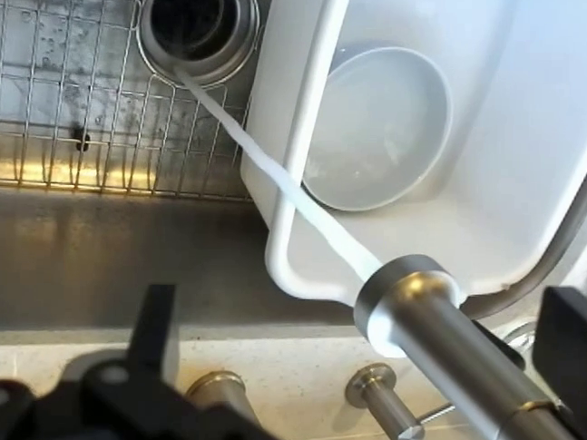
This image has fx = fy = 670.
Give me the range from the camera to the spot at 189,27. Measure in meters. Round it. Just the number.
0.66

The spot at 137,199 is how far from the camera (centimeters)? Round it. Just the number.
69

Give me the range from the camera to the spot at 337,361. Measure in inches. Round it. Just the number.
24

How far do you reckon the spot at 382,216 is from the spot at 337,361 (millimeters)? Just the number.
197

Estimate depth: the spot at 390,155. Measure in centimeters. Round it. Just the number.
74

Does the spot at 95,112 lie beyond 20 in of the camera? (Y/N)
Y

